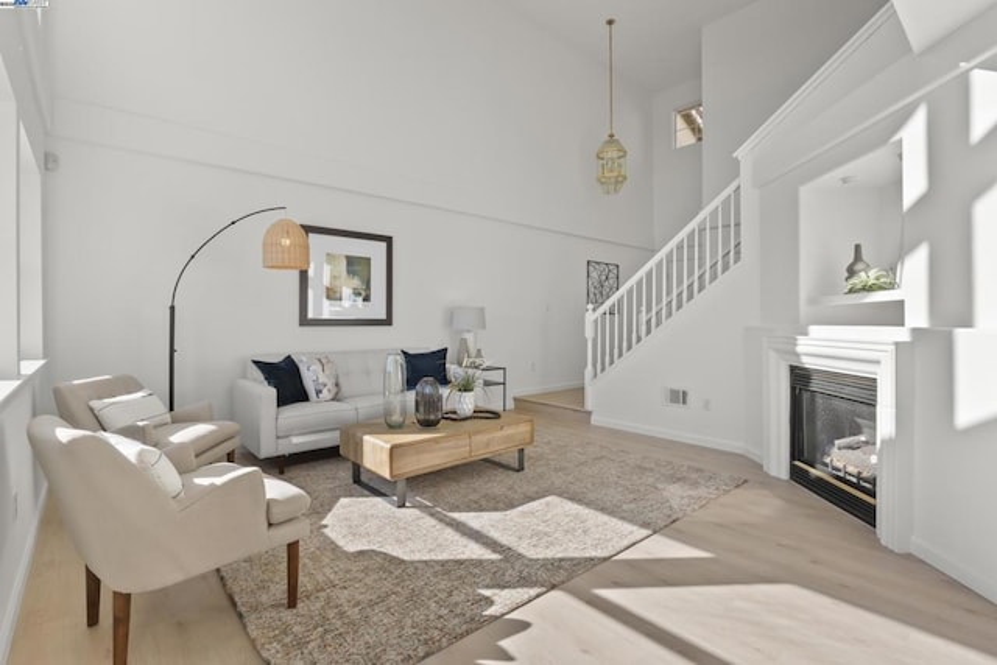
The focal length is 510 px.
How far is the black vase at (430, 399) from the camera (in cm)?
356.2
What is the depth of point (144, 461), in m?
1.809
